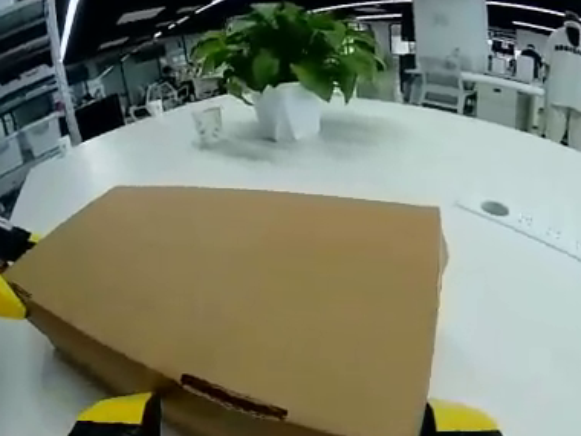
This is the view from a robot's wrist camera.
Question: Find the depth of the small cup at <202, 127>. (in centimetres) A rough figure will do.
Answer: Around 72 cm.

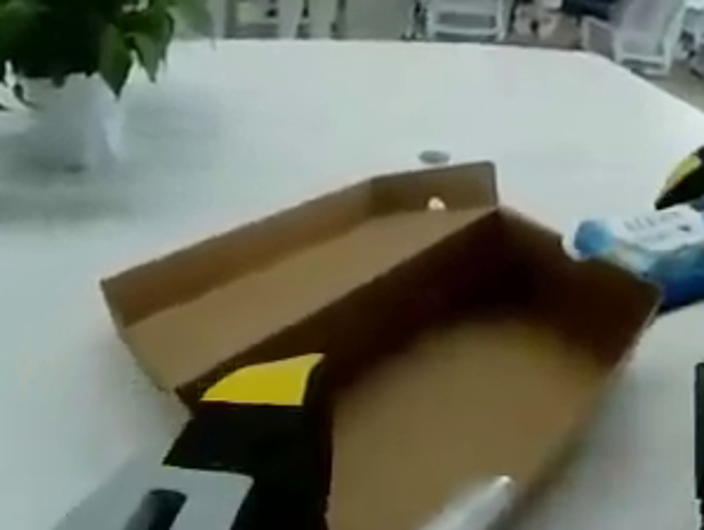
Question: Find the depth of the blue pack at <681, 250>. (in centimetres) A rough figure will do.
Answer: Around 38 cm.

